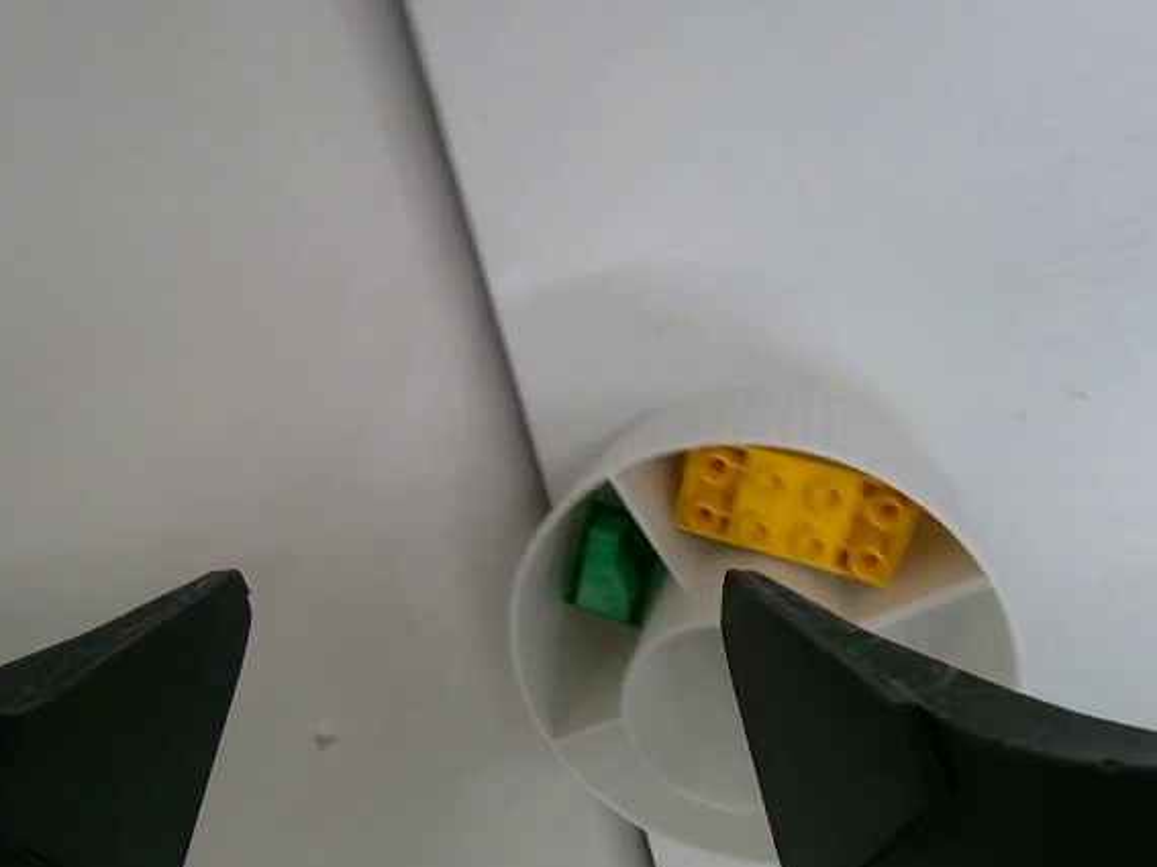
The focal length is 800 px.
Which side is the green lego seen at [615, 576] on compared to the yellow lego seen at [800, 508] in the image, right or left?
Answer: left
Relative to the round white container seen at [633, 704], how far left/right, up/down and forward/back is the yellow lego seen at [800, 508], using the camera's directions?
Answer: 4.5 cm to the right, 5.7 cm up, 1.0 cm back
